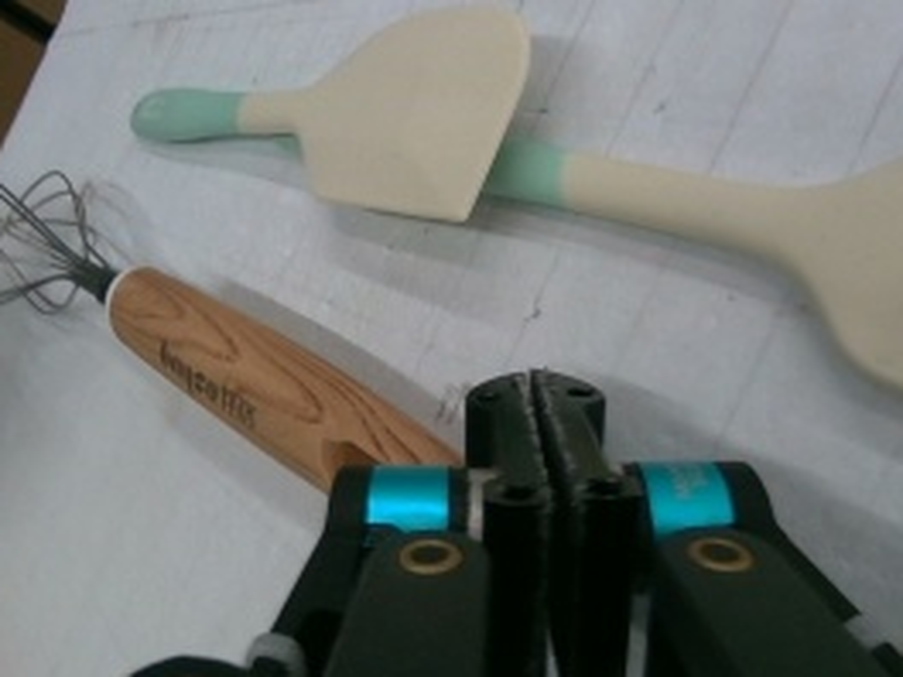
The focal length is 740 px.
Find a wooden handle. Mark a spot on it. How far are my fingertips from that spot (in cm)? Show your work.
Where the fingertips would meet: pixel (510, 464), depth ≈ 11.2 cm
Wooden handle: pixel (261, 384), depth ≈ 13.4 cm
Forward = object depth - fingertip depth = 13.4 - 11.2 = 2.2 cm
Right of the fingertips ≈ -4.3 cm
Down from the fingertips ≈ -1.3 cm
Straight-line distance = √(forward² + right² + down²) = √(2.2² + (-4.3)² + (-1.3)²) = 5.0 cm
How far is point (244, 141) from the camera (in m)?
0.21
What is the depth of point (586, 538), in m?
0.07
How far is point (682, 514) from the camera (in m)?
0.07
